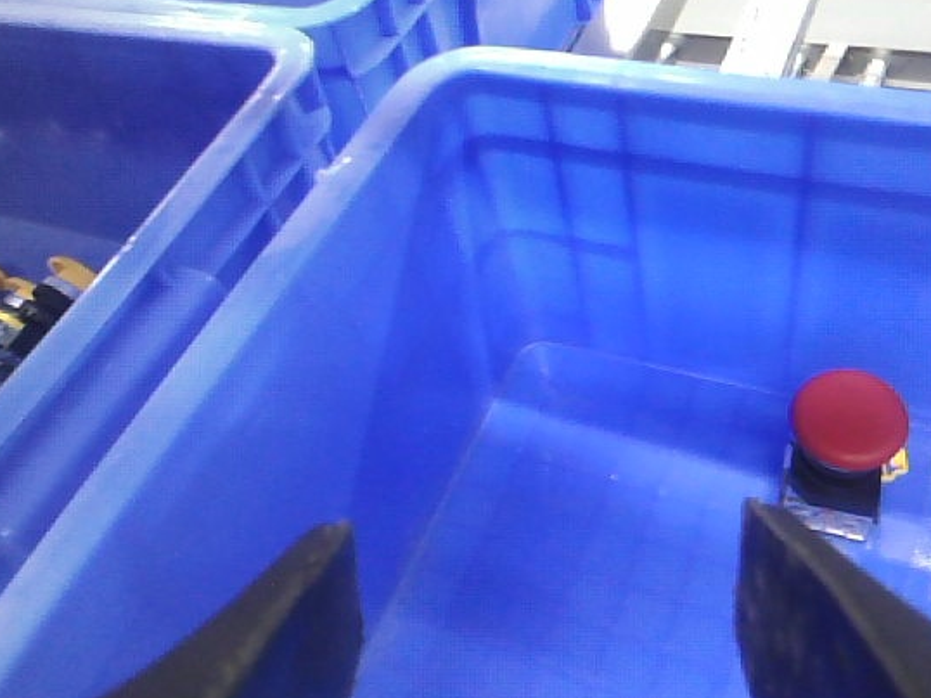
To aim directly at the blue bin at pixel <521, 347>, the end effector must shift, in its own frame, down.
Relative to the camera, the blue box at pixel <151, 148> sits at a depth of 40.2 cm.
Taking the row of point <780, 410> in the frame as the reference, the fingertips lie below it.
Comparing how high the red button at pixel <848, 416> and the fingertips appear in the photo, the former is higher.
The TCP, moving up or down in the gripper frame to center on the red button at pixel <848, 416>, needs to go 4.9 cm down.
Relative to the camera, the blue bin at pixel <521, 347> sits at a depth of 39.9 cm.
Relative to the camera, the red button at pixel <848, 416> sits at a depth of 28.0 cm.
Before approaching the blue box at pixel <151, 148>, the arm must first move 18.0 cm left and 1.7 cm up.
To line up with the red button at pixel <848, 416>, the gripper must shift right.
